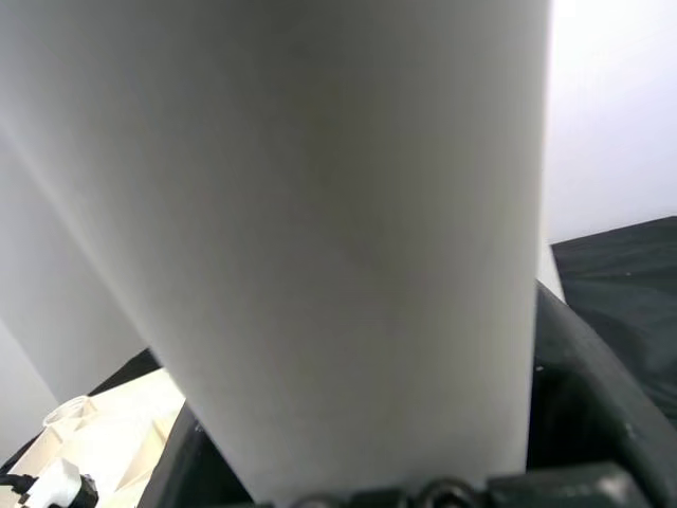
estimated depth of the leg at pixel (318,234) (centimetres) ... 4.8
Euclidean distance the leg at pixel (318,234) to point (76,54) (centimetres) ... 3.0
measured depth of point (610,455) (centimetres) ... 5.9
depth at point (589,355) (centimetres) ... 6.6
distance from camera to point (212,135) (centimetres) ... 4.4
depth to point (315,342) (centimetres) ... 5.5
